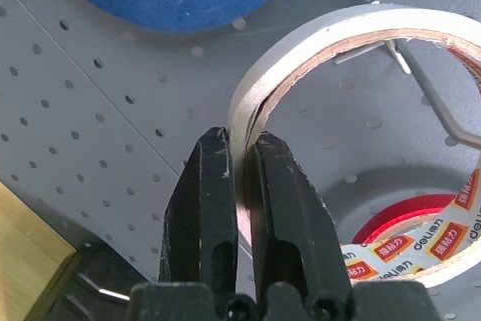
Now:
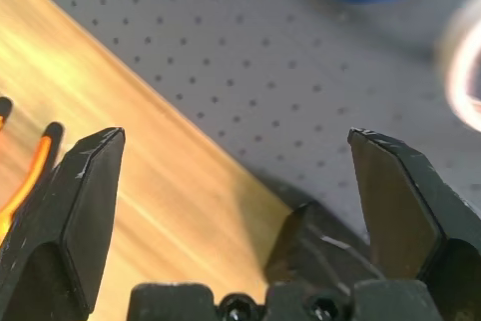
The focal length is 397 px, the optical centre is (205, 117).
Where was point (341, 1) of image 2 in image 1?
[122, 18]
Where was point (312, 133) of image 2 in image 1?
[95, 168]
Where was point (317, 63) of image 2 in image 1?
[99, 88]
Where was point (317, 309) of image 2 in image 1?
on the gripper
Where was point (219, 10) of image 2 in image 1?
out of view
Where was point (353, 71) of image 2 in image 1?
[141, 105]
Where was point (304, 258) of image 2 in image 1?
out of view
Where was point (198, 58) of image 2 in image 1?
out of view
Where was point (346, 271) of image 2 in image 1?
out of view
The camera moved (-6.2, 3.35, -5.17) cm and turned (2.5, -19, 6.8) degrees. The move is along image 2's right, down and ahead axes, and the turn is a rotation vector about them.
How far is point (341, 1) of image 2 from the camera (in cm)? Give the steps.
In image 1: (122, 18)
Lens distortion: small
With the camera's turn undone = (122, 18) rotated by (-2.5, 19, -6.8) degrees = (245, 40)
Disparity in x = 245 - 341 = -96 px
Pixels from centre = 245 - 205 = 40 px
Depth = (focal length × move right - pixels from centre × move ahead) / disparity = (397 × (-6.2) - 40 × (-5.17)) / (-96) = (-2461.4 - (-206.8)) / (-96) = -2254.6 / (-96) = 23.5 cm
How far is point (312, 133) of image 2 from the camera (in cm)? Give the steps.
In image 1: (95, 168)
Lens distortion: small
With the camera's turn undone = (95, 168) rotated by (-2.5, 19, -6.8) degrees = (236, 189)
Disparity in x = 236 - 312 = -76 px
Pixels from centre = 236 - 205 = 31 px
Depth = (focal length × move right - pixels from centre × move ahead) / disparity = (397 × (-6.2) - 31 × (-5.17)) / (-76) = (-2461.4 - (-160.27)) / (-76) = -2301.13 / (-76) = 30.3 cm
